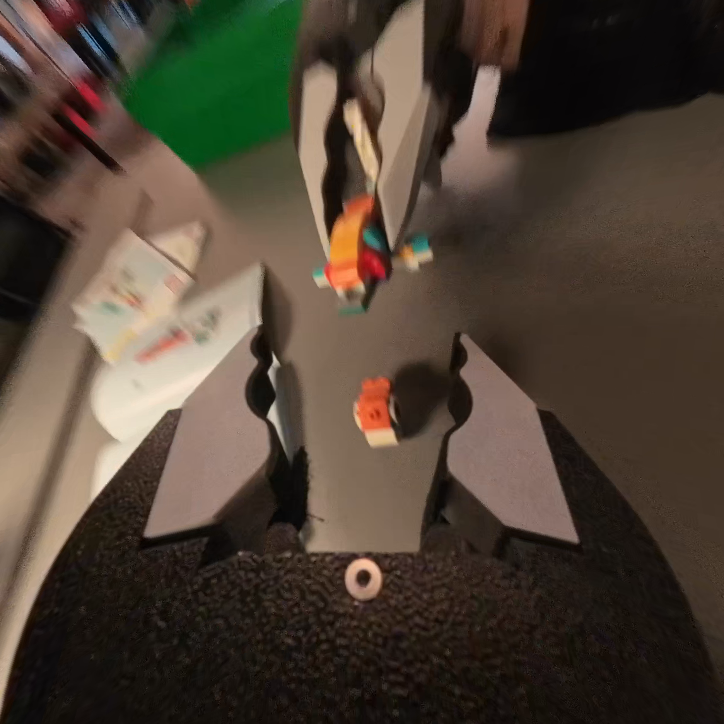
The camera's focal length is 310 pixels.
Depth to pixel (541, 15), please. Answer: 0.191 metres.
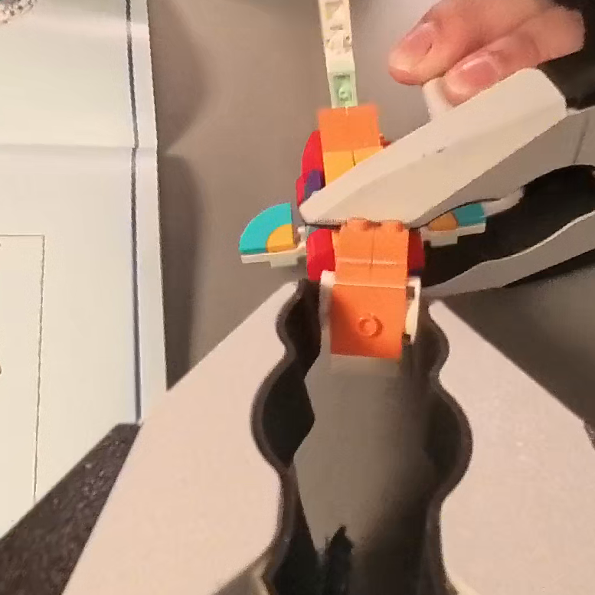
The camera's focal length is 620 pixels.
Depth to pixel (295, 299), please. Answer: 0.128 metres.
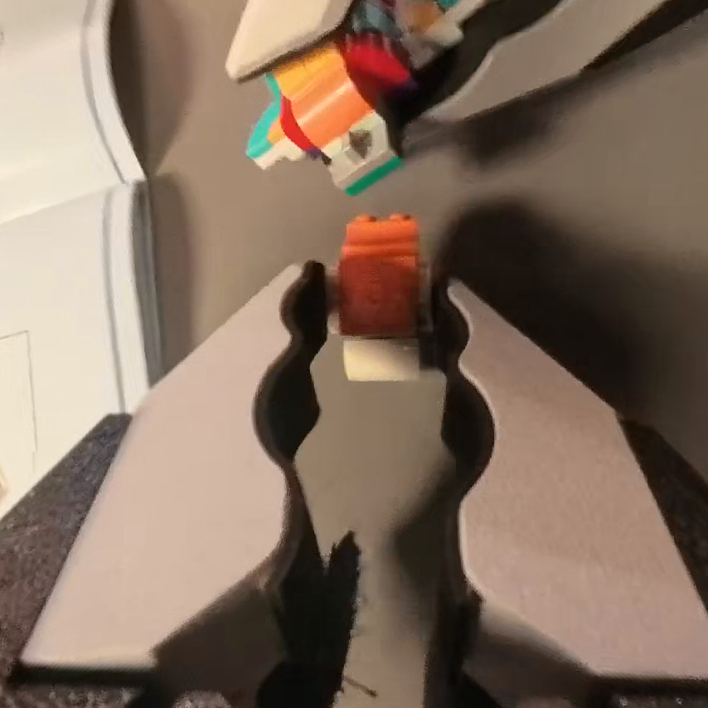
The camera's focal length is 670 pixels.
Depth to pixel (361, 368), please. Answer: 0.145 metres.
